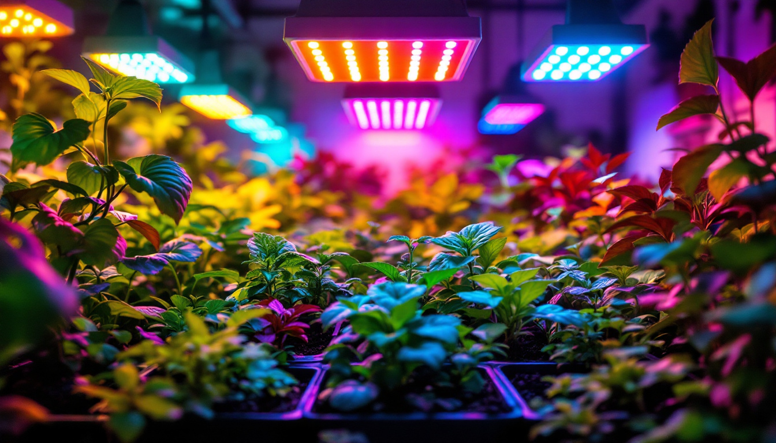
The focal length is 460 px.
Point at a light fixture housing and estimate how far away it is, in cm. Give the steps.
Position in the image: (392, 106)
Edges: (342, 105), (441, 106)
Size in pixels = √((441 - 342)² + (106 - 105)²) = 99 px
True size ≈ 24.6 cm
Depth = focal length × true size / size in pixels = 460 × 24.6 / 99 = 114.3 cm
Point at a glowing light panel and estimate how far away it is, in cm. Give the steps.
Position in the image: (383, 59)
Edges: (298, 59), (469, 59)
Size in pixels = 469 - 298 = 171 px
True size ≈ 30.0 cm
Depth = focal length × true size / size in pixels = 460 × 30.0 / 171 = 80.7 cm
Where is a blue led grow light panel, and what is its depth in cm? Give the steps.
Position in the image: (580, 61)
Edges: (523, 75), (647, 46)
Size in pixels = √((647 - 523)² + (75 - 46)²) = 127 px
True size ≈ 24.6 cm
Depth = focal length × true size / size in pixels = 460 × 24.6 / 127 = 89.1 cm
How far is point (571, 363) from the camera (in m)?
0.62
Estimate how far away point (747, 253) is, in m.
0.44
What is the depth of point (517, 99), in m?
1.09
